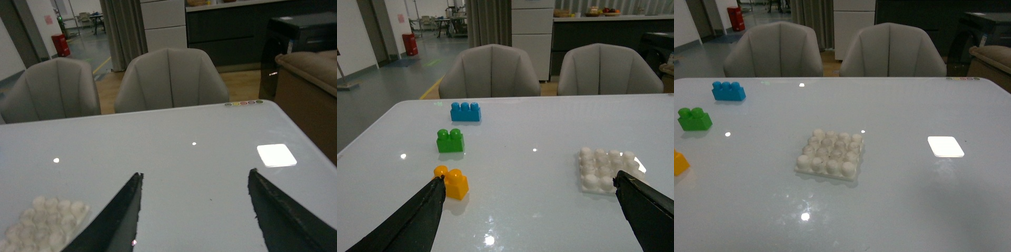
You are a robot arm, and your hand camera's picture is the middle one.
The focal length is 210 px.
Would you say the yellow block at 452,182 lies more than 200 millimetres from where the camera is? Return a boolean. true
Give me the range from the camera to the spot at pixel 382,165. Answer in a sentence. The spot at pixel 382,165 lies at roughly 520 millimetres from the camera.
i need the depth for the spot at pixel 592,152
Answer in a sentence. The distance between the lens and the spot at pixel 592,152 is 497 millimetres.
